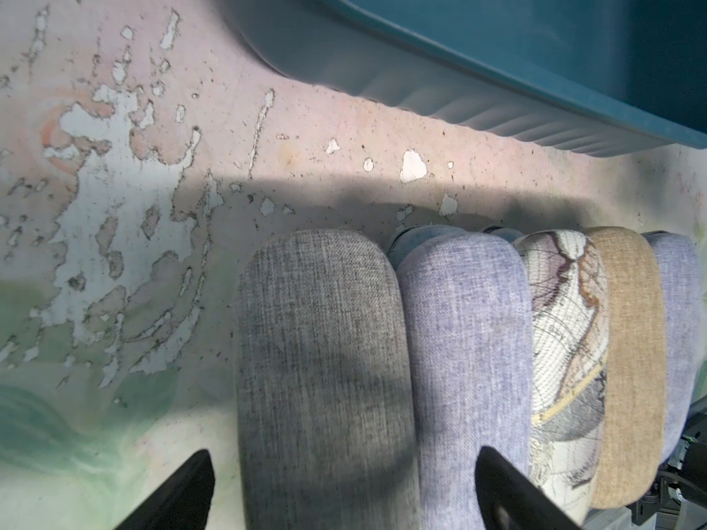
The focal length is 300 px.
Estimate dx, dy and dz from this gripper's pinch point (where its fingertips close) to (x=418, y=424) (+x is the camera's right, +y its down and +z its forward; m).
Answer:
(0.026, -0.003, 0.010)

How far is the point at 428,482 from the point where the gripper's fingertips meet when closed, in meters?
0.035

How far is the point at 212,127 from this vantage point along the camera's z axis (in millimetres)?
135

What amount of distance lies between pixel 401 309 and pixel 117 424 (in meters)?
0.123

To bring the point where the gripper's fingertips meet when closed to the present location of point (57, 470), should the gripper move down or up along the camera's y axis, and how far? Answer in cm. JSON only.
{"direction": "down", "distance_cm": 1.9}

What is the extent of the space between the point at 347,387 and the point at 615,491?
0.189 metres

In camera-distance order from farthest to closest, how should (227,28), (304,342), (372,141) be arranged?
(372,141)
(227,28)
(304,342)

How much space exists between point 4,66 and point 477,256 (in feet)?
0.594

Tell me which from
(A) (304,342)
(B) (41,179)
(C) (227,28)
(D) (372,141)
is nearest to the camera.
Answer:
(A) (304,342)

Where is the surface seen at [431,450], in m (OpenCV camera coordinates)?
(0.027, 0.061, 0.102)

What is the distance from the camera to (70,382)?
4.31 inches

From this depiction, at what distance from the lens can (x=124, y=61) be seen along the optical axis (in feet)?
0.397

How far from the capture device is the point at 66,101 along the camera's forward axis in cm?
11.2

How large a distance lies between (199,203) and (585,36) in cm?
32.1

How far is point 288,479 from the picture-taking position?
0.269 feet

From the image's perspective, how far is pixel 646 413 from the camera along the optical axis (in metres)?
0.172

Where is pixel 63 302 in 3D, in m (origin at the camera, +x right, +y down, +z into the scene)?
(-0.111, 0.013, 0.110)

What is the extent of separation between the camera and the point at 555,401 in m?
0.140

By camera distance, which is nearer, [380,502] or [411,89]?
[380,502]

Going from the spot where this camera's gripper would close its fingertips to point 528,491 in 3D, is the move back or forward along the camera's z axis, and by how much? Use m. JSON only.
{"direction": "back", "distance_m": 0.022}

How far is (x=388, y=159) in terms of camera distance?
0.177m

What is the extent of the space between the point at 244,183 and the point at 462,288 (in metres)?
0.106

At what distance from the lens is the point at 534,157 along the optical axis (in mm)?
237

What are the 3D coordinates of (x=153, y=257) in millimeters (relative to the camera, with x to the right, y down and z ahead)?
(-85, -3, 123)

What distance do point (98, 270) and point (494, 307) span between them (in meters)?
0.154

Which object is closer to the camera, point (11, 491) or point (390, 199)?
point (11, 491)

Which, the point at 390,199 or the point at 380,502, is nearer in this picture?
the point at 380,502
